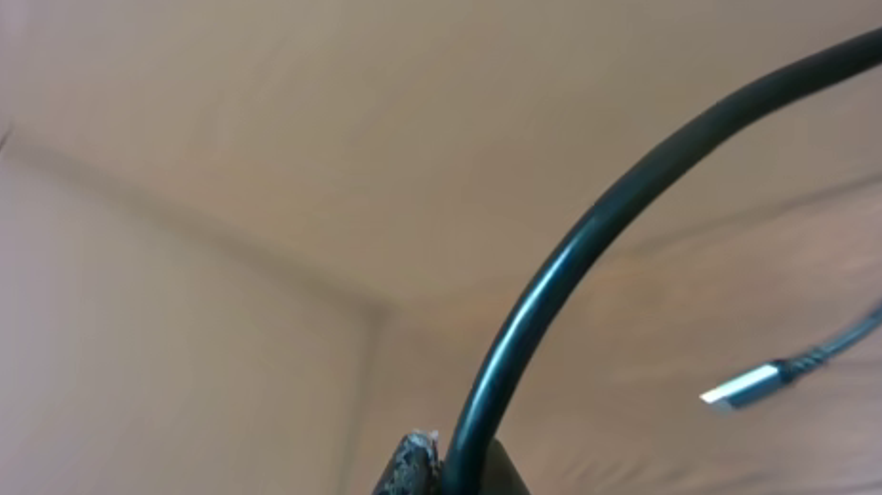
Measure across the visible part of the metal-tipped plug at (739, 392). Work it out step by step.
Physical size ≈ 7.6 cm
Edge pixels: (713, 406), (786, 369)
Size in pixels = √((786 - 713)² + (406 - 369)²) = 82 px
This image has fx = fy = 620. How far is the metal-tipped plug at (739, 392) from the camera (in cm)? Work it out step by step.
Depth = focal length · physical size / size in pixels = 620 · 7.6 / 82 = 57.5 cm
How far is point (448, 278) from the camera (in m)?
0.921
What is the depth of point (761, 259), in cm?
61.4
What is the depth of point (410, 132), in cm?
61.3
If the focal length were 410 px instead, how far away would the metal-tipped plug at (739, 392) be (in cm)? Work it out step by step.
Depth = focal length · physical size / size in pixels = 410 · 7.6 / 82 = 38.0 cm
